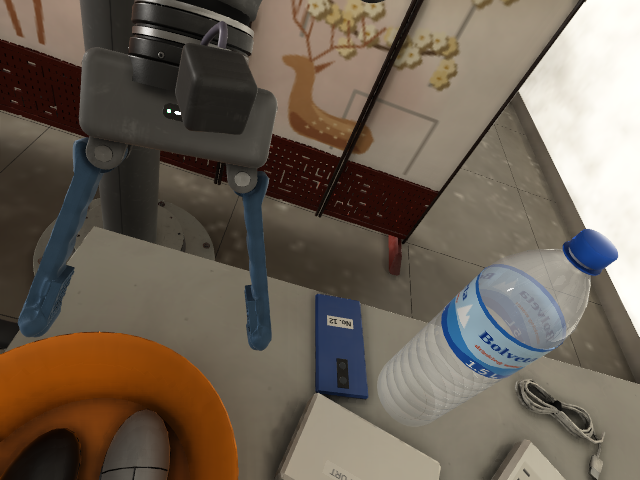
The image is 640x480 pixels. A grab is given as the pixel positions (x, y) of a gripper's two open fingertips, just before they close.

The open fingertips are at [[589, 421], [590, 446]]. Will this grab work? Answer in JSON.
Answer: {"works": false, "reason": "off_balance"}

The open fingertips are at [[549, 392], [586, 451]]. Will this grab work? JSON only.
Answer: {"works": true}

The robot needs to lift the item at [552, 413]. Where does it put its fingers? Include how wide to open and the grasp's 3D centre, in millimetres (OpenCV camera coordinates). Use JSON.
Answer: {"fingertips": [[569, 437], [571, 401]], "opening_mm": 66, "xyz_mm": [378, 270, 608]}

